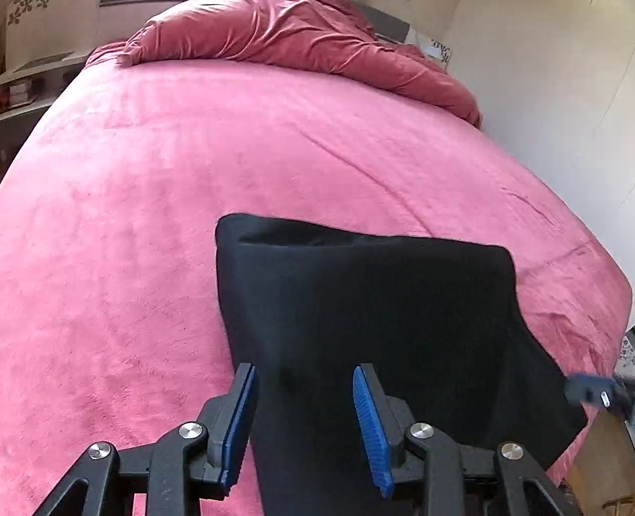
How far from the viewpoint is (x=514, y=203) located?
0.632 m

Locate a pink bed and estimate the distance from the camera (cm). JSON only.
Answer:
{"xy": [134, 217], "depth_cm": 25.9}

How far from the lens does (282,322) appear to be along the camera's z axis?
0.517ft

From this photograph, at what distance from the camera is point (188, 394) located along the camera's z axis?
0.537ft

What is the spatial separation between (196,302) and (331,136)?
39.4 centimetres

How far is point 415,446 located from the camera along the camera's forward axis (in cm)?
6.8

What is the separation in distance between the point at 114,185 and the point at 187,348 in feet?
0.723

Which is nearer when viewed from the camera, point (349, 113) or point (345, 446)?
point (345, 446)

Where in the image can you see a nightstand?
(27,89)

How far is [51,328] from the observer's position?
160 millimetres

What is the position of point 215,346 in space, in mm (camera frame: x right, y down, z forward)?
(-68, 58, 195)

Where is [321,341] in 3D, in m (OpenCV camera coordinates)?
(0.002, 0.042, 0.154)

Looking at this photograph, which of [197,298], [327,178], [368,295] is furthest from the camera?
[327,178]

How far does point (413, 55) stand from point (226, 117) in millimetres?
1415

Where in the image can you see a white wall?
[591, 109]

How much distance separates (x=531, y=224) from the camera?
584mm

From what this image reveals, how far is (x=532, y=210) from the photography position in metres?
0.669

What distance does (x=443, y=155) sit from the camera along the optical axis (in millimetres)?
663

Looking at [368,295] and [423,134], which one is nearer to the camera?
[368,295]

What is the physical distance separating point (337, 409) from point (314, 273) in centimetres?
7.4

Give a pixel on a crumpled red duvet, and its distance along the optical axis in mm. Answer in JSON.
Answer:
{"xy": [291, 34], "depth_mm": 857}
